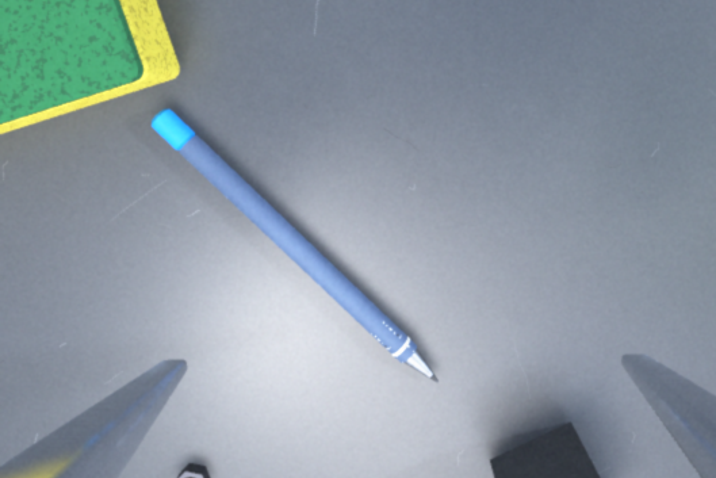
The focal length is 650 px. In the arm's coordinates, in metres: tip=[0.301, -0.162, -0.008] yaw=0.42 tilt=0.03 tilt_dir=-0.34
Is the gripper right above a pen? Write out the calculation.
Pen: pixel (288, 240)
Going straight down, the gripper lands at: (397, 282)
Offset right in the image ≈ -0.032 m
Offset up in the image ≈ 0.017 m
Image right, in the arm's axes = (cos(yaw), sin(yaw)) = (cos(0.42), sin(0.42)) = (0.913, 0.408)
Image up, in the arm's axes = (-sin(yaw), cos(yaw)) = (-0.408, 0.913)
Move = offset right × image right + offset up × image up = -0.032 × (0.913, 0.408) + 0.017 × (-0.408, 0.913) = (-0.036, 0.002) m
Goal = tip + move = (0.301, -0.162) + (-0.036, 0.002) = (0.265, -0.160) m
Distance to move = √((-0.036)² + 0.002²) = 0.036 m
Lined up (within 0.02 m)? 0.036 ≥ 0.02, so no
